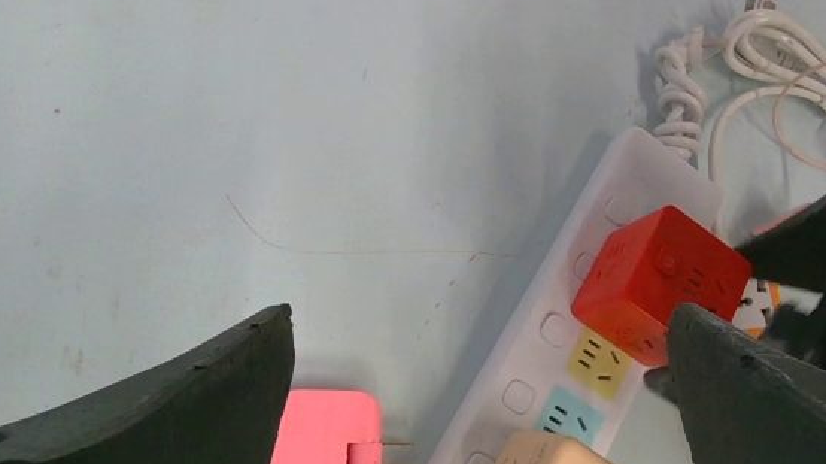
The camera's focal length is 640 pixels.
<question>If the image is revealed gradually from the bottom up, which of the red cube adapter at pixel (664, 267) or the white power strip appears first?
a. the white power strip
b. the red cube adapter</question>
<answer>a</answer>
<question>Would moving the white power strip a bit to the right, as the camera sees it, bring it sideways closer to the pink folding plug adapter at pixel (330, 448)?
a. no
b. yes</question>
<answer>a</answer>
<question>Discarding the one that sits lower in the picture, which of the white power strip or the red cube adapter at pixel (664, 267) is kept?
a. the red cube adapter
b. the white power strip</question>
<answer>a</answer>
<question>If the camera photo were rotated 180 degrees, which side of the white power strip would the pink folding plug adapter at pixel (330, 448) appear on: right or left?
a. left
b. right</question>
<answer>b</answer>
